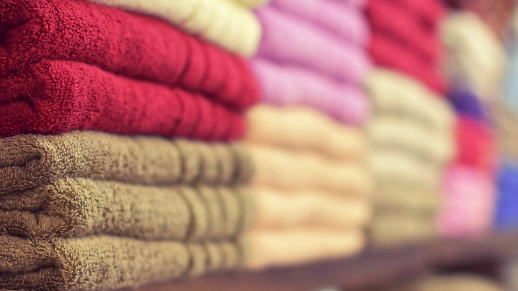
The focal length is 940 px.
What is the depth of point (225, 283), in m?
1.181
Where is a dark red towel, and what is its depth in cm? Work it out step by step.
Position in the image: (406, 62)
Endpoints: (370, 41), (446, 85)
Size in pixels = sqrt((446 - 370)**2 + (85 - 41)**2) = 88 px
Real size ~ 15.5 cm
Distance = focal length * real size / size in pixels = 940 * 15.5 / 88 = 165.6 cm
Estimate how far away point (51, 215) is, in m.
0.955
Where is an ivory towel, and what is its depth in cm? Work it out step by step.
Position in the image: (309, 172)
Endpoints: (253, 160), (371, 183)
Size in pixels = sqrt((371 - 253)**2 + (183 - 160)**2) = 120 px
Real size ~ 17.2 cm
Distance = focal length * real size / size in pixels = 940 * 17.2 / 120 = 134.7 cm
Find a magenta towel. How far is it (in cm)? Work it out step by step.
Position in the image: (311, 91)
Endpoints: (250, 64), (368, 111)
Size in pixels = sqrt((368 - 250)**2 + (111 - 64)**2) = 127 px
Real size ~ 18.4 cm
Distance = focal length * real size / size in pixels = 940 * 18.4 / 127 = 136.2 cm
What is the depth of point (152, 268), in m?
1.049
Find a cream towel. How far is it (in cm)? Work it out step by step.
Position in the image: (304, 132)
Endpoints: (247, 118), (366, 145)
Size in pixels = sqrt((366 - 247)**2 + (145 - 118)**2) = 122 px
Real size ~ 17.3 cm
Distance = focal length * real size / size in pixels = 940 * 17.3 / 122 = 133.3 cm
